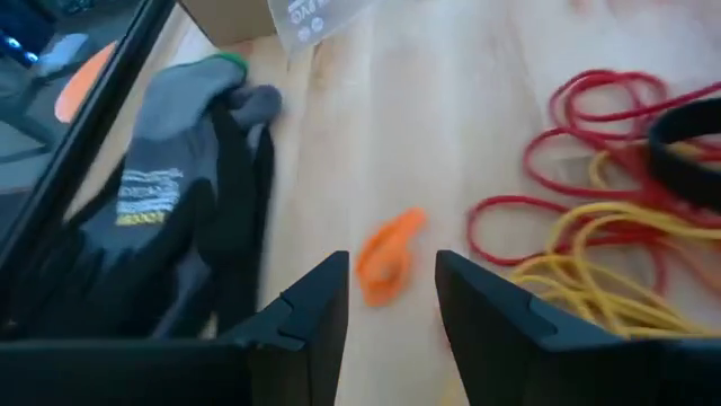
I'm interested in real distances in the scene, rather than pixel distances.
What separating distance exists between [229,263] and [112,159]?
17.5 cm

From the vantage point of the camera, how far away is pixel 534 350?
5.8 cm

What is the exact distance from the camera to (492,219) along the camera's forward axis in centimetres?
15.4

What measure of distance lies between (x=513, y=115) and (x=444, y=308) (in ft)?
0.387

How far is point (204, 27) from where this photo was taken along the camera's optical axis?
0.292m

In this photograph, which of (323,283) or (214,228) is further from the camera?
(214,228)

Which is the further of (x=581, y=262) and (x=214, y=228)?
(x=214, y=228)

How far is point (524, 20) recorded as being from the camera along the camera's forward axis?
8.05 inches

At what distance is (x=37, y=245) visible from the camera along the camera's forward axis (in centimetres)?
24.0

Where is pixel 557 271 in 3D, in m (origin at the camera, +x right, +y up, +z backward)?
(0.070, -0.024, -0.132)

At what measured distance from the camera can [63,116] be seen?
0.442 metres

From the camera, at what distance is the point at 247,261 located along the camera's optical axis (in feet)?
0.569

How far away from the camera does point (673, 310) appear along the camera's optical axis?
11.5 centimetres

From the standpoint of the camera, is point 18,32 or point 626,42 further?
point 18,32

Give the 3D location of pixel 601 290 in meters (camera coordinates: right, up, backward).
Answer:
(0.082, -0.029, -0.124)

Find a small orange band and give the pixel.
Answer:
(390, 256)

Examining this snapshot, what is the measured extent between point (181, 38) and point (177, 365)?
0.383 meters

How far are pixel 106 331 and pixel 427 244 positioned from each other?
0.147m
